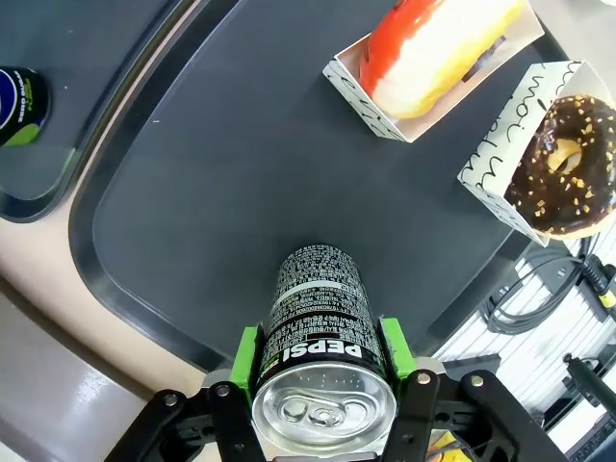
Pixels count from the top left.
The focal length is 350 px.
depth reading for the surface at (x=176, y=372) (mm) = 247
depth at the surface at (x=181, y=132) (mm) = 190
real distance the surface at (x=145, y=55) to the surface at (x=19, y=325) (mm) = 248
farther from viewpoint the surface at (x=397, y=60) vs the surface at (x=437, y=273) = surface at (x=437, y=273)
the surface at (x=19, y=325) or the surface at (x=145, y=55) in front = surface at (x=145, y=55)
